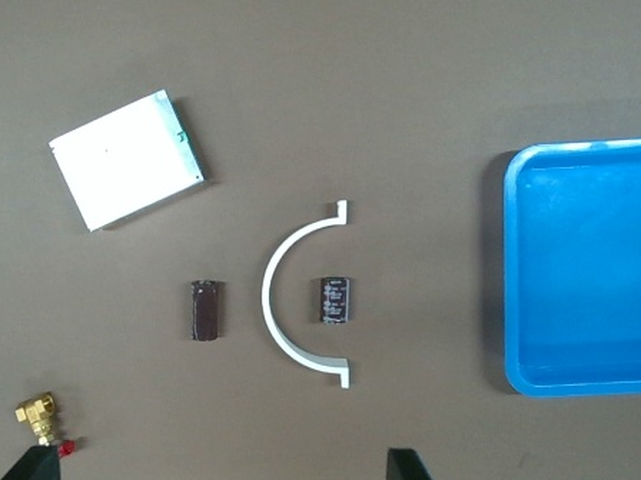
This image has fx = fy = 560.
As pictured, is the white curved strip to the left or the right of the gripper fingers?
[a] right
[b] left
a
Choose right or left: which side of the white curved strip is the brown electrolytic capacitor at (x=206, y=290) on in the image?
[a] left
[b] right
a
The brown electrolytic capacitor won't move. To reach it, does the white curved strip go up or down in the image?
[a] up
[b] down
a
